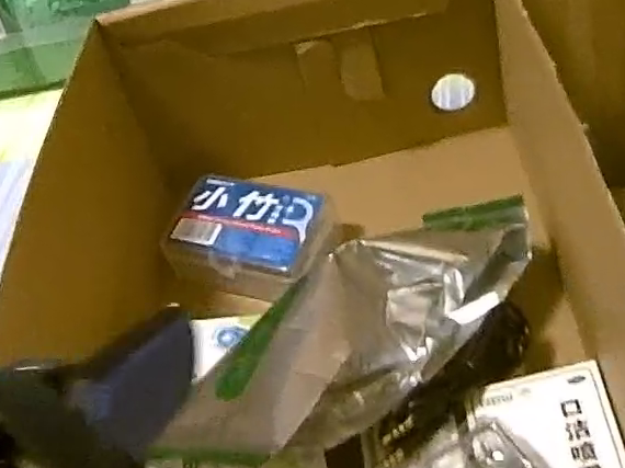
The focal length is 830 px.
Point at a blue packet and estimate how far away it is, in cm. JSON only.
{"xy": [251, 225], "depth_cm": 40.0}
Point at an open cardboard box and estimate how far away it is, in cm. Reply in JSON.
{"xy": [279, 42], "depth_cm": 41.7}
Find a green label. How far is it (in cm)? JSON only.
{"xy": [421, 274], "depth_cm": 34.1}
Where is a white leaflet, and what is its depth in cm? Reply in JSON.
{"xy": [577, 438], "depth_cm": 28.9}
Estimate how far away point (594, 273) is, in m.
0.294
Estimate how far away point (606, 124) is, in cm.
91.9
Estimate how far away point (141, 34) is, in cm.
40.3
